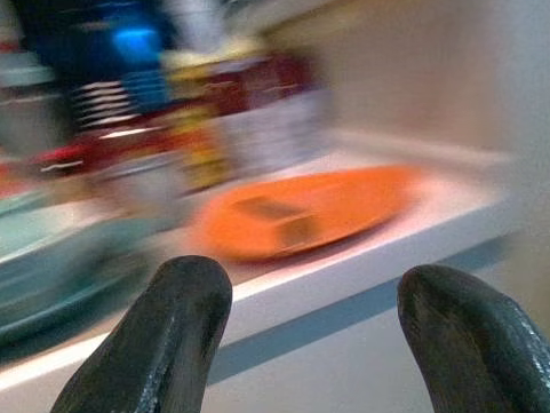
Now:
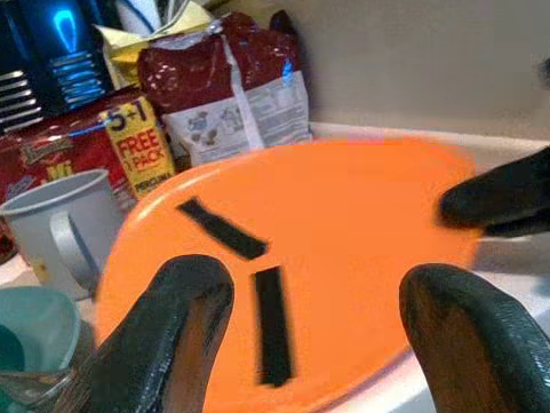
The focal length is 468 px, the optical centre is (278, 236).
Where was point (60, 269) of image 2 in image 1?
[138, 214]
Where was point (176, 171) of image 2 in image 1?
[222, 159]
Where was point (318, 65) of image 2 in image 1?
[332, 86]
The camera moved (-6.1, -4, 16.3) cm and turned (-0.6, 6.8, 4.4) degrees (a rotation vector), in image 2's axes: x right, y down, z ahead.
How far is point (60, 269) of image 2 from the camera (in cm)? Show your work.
Match in image 1: (138, 214)
Lens distortion: small
Without the rotation = (138, 214) rotated by (0.6, -6.8, -4.4) degrees = (73, 221)
Shift in y = 221 - 269 = -48 px
Pixels from centre = 221 - 236 = -15 px
Depth = (focal length * move down - pixels from centre * move ahead) / shift = (468 * (-4) - (-15) * 16.3) / (-48) = (-1872 - (-244.5)) / (-48) = -1627.5 / (-48) = 33.9 cm
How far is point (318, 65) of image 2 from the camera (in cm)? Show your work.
Match in image 1: (332, 86)
Lens distortion: small
Without the rotation = (332, 86) rotated by (0.6, -6.8, -4.4) degrees = (265, 80)
Shift in x = 265 - 318 = -53 px
Pixels from centre = 265 - 278 = -13 px
Depth = (focal length * move right - pixels from centre * move ahead) / shift = (468 * (-6.1) - (-13) * 16.3) / (-53) = (-2854.8 - (-211.9)) / (-53) = -2642.9 / (-53) = 49.9 cm
